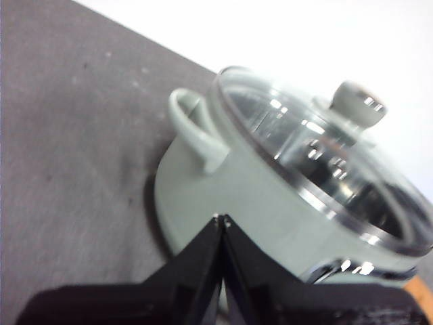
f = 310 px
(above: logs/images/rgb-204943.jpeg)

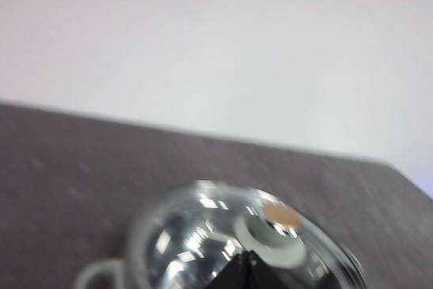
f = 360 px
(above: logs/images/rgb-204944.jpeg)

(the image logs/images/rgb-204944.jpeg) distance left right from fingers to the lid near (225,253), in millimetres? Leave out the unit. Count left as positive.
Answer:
22
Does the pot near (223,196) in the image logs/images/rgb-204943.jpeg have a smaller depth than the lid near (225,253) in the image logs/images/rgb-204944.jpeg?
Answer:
yep
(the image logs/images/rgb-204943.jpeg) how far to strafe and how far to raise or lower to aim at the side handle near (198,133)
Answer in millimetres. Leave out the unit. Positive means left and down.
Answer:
(16, -18)
